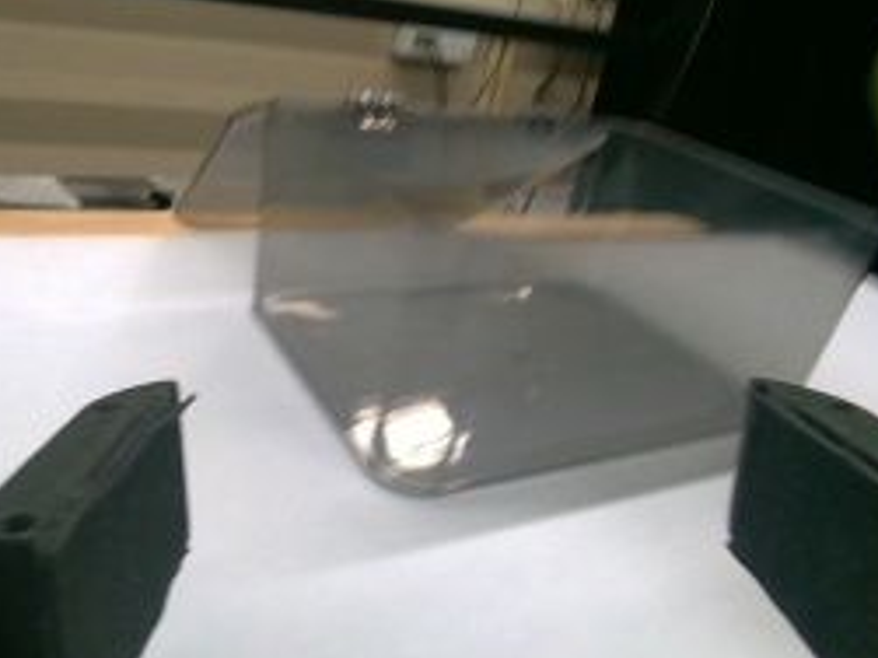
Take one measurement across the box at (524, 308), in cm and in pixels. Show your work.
Actual span: about 25.2 cm
Opposite edges: (256, 277), (822, 343)
Apparent span = sqrt((822 - 256)^2 + (343 - 277)^2) = 570 px
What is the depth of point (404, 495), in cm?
26.6
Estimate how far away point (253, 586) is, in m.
0.219
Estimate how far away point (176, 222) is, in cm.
46.4
